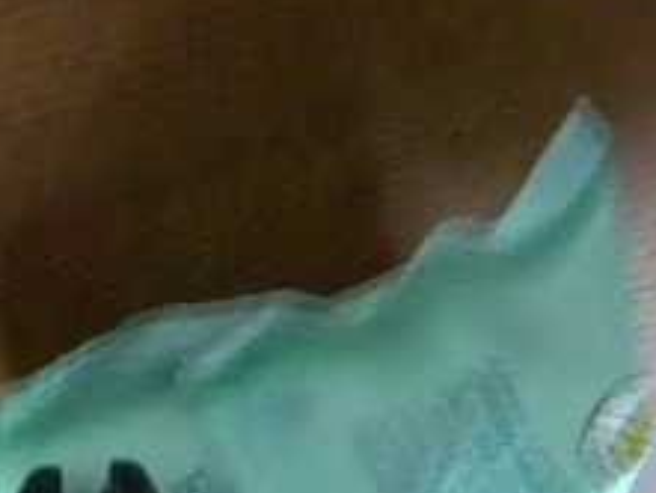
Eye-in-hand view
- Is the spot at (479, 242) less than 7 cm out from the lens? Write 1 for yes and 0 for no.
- 0
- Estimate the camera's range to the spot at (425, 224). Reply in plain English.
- The spot at (425, 224) sits about 14.3 cm away.
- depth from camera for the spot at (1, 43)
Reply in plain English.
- 11.3 cm.
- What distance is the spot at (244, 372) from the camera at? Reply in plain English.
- About 12.7 cm from the camera.
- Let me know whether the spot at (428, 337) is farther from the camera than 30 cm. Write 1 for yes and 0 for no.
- 0
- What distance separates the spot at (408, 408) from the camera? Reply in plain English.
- About 13.7 cm.
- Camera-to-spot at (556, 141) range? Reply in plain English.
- 14.9 cm from the camera.
